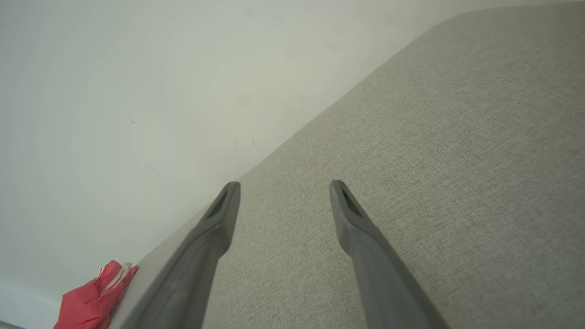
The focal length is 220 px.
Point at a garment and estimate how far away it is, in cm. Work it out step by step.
Pixel: (93, 299)
Edge pixels: (76, 288), (114, 307)
Size in the image = √((114 - 76)² + (307 - 288)²) = 42 px
Actual size ≈ 9.0 cm
Distance from the camera = focal length · actual size / size in the image = 220 · 9.0 / 42 = 47.1 cm
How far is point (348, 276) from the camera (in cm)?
18.7
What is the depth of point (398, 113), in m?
0.273
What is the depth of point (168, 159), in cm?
64.6
